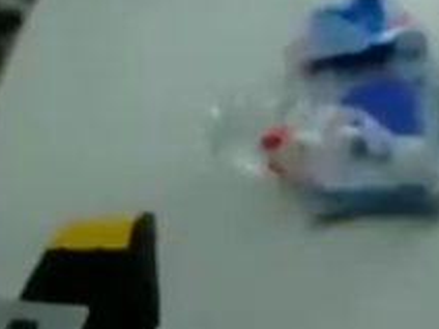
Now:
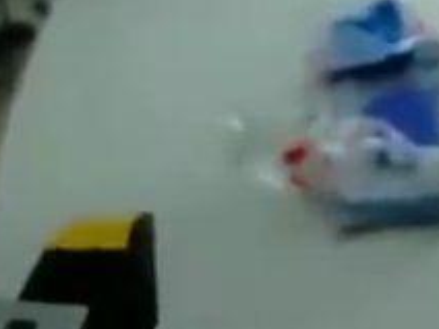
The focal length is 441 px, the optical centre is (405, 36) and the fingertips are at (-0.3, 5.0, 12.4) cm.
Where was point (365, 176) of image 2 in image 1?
[342, 165]
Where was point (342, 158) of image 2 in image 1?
[318, 146]
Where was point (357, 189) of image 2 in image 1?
[333, 177]
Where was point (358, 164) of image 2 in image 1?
[335, 152]
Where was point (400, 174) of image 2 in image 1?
[376, 164]
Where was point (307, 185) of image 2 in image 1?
[284, 172]
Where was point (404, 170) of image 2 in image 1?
[381, 160]
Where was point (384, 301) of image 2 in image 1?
[359, 290]
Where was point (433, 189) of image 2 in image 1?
[409, 179]
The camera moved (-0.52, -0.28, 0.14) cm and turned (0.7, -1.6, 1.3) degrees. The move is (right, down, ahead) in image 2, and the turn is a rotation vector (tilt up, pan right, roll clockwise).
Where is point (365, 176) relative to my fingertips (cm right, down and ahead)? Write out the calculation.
Same point in image 1: (342, 165)
Lens distortion: small
With the camera's turn undone = (342, 165) rotated by (-0.7, 1.6, -1.3) degrees = (357, 172)
Shift in x = 357 - 365 = -8 px, too small to triangulate
Estimated depth ≈ 28.8 cm
Right of the camera ≈ -2.7 cm
Down from the camera ≈ 9.5 cm
Offset = (right, down, depth) - fingertips = (-2.7, 9.5, 28.8) - (-0.3, 5.0, 12.4) = (-2.4, 4.5, 16.4) cm
Would closing now pinch that exact spot? no
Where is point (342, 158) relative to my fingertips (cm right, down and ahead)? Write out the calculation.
Same point in image 1: (318, 146)
Lens distortion: small
With the camera's turn undone = (318, 146) rotated by (-0.7, 1.6, -1.3) degrees = (333, 153)
Shift in x = 333 - 342 = -9 px, too small to triangulate
Estimated depth ≈ 29.9 cm
Right of the camera ≈ -4.4 cm
Down from the camera ≈ 8.5 cm
Offset = (right, down, depth) - fingertips = (-4.4, 8.5, 29.9) - (-0.3, 5.0, 12.4) = (-4.1, 3.5, 17.5) cm
Would closing now pinch that exact spot? no
